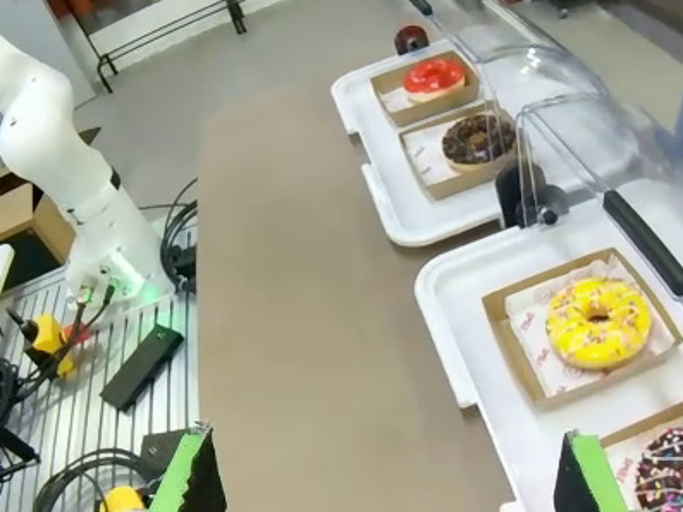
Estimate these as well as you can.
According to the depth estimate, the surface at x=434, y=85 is 88.2 centimetres from the camera.
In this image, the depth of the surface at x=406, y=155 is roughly 79.7 centimetres.
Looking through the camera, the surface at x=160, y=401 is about 85.9 centimetres away.
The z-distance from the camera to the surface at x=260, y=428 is 59.4 centimetres.
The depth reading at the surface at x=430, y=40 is 101.3 centimetres.
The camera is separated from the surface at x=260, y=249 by 79.3 centimetres.
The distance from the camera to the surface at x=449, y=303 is 60.9 centimetres.
